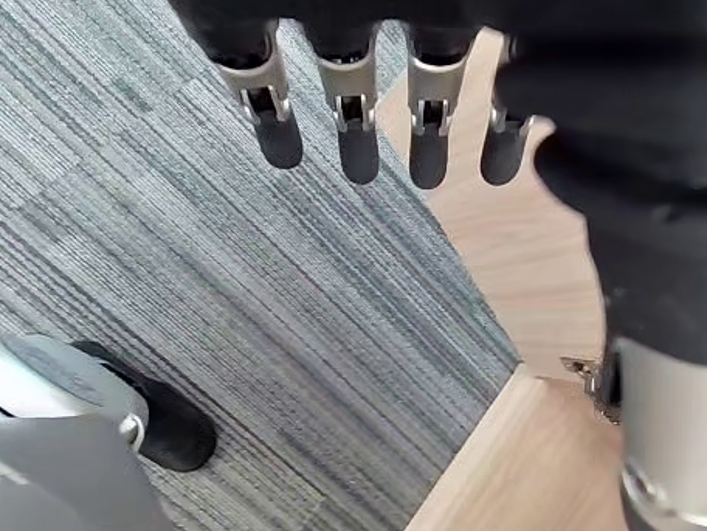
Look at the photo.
<question>What is the direct line distance between the carpet at (134, 191) and the spot at (430, 343)?</question>
<answer>41.9 centimeters.</answer>
<question>What is the distance between the spot at (645, 151) and the spot at (141, 225), measured point to point?</question>
<answer>59.8 centimeters.</answer>
<question>Is it the case that the carpet at (134, 191) is closer to the camera than the spot at (375, 16)?</question>
<answer>Nope.</answer>
<question>What's the camera depth reading for the spot at (558, 179)?</question>
<answer>5.7 centimeters.</answer>
